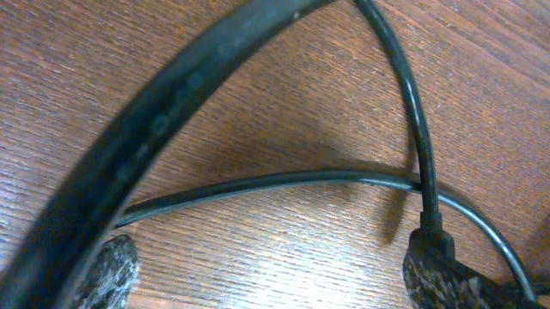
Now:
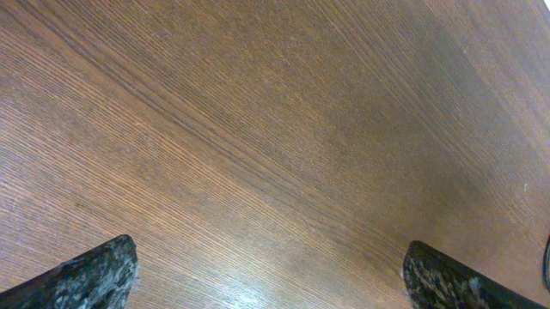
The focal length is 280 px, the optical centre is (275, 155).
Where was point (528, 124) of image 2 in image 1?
out of view
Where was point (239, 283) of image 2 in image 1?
out of view
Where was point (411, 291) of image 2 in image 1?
on the gripper
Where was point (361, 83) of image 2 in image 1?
out of view
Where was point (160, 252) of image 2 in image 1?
out of view
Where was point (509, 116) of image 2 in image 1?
out of view
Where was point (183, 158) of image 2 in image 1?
out of view
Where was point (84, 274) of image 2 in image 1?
on the gripper
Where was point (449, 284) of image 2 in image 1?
on the gripper
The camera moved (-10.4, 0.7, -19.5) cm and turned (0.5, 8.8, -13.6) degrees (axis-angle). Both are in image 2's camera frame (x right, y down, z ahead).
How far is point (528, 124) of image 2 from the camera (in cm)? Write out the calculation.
Match in image 1: out of view, so can't triangulate
Depth ≈ 39.8 cm
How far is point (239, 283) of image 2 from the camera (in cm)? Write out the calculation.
Match in image 1: out of view, so can't triangulate
Depth ≈ 27.7 cm
